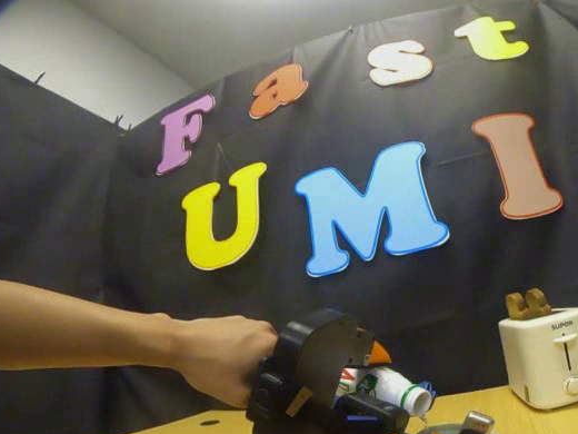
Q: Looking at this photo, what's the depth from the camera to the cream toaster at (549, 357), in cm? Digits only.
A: 36.3
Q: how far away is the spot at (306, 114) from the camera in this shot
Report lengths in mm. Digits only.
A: 1125
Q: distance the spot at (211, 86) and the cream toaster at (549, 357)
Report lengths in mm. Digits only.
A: 1693
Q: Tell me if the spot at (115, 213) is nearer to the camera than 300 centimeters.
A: Yes.
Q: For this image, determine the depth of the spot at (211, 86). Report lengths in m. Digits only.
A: 1.558
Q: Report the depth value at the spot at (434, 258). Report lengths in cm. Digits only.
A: 73.2
